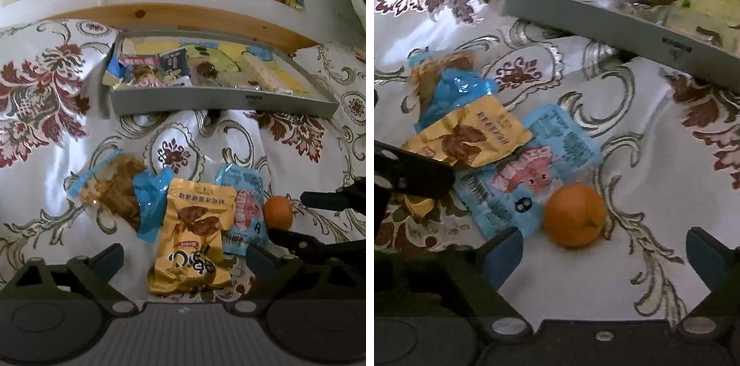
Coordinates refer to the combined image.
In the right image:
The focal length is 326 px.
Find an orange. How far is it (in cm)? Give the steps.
Location: (574, 216)
Edges: (574, 183), (574, 249)
Apparent size = 249 - 183 = 66 px
Physical size: about 3.8 cm
Depth = focal length * physical size / apparent size = 326 * 3.8 / 66 = 18.8 cm
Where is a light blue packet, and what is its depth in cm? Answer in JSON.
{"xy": [535, 172], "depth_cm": 19.5}
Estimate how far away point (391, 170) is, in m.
0.110
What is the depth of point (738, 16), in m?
0.335
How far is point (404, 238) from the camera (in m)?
0.161
